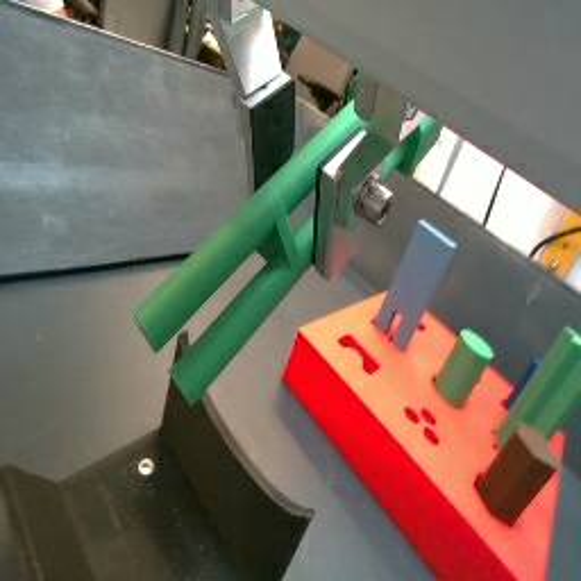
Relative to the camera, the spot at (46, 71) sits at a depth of 0.356 m.
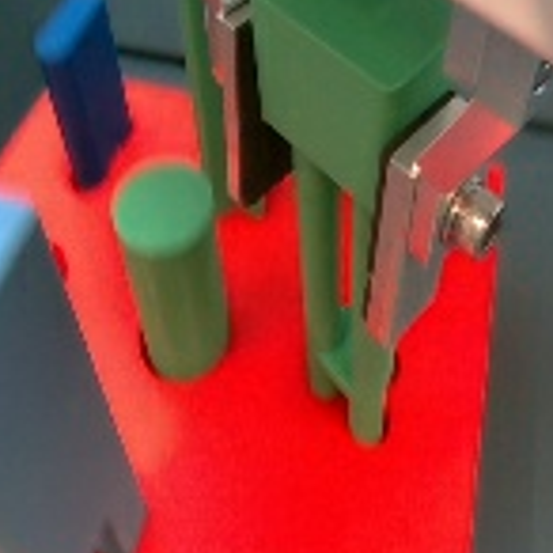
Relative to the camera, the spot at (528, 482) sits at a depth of 0.243 m.
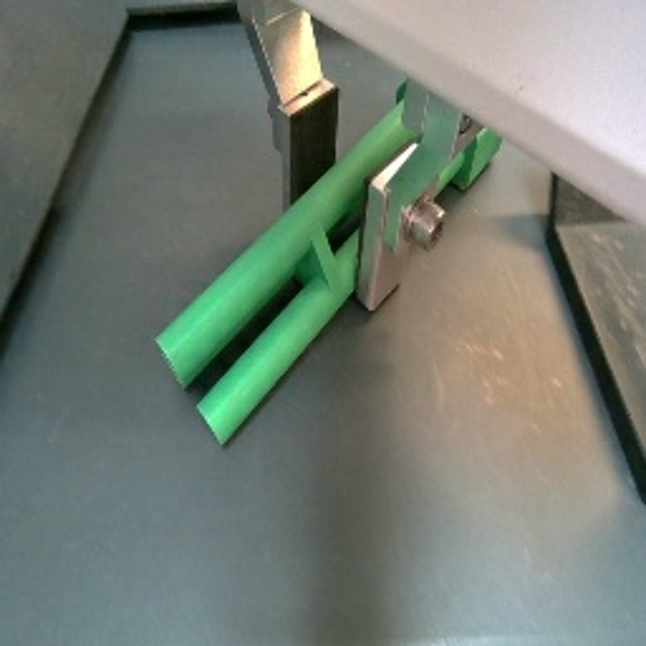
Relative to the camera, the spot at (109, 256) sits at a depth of 0.162 m.
